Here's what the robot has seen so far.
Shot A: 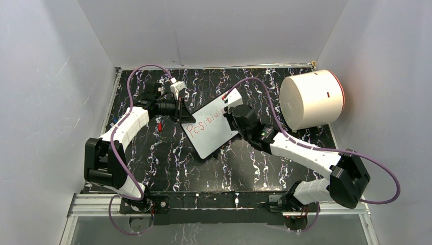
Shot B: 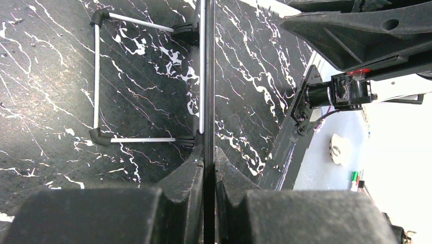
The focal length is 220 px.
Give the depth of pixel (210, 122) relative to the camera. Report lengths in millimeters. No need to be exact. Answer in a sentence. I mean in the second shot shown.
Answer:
I'd say 117 millimetres.
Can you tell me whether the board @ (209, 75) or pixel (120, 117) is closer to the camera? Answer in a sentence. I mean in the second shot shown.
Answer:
The nearer one is the board @ (209, 75).
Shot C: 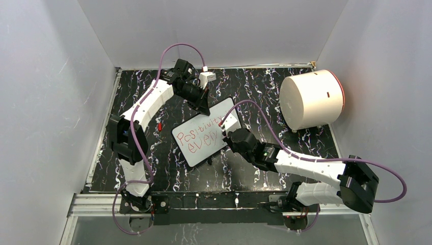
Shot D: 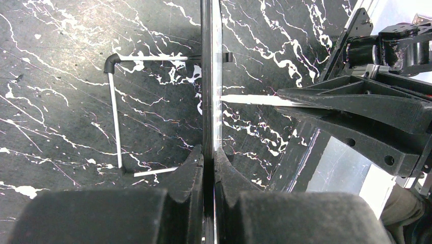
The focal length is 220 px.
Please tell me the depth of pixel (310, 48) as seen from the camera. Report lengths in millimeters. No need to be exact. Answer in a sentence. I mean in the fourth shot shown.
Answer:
The camera is 430 millimetres from pixel (310, 48).
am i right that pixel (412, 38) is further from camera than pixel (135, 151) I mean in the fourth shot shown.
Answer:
yes
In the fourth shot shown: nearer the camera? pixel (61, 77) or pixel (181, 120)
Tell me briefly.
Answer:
pixel (61, 77)
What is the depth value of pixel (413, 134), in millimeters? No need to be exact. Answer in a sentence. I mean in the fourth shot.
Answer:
It's roughly 162 millimetres from the lens.
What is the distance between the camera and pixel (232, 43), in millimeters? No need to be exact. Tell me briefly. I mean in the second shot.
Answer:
Depth: 405 millimetres.
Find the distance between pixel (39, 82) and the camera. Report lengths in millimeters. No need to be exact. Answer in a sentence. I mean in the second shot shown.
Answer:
The camera is 216 millimetres from pixel (39, 82).
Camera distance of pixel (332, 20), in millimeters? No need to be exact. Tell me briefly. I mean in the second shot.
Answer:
Around 171 millimetres.
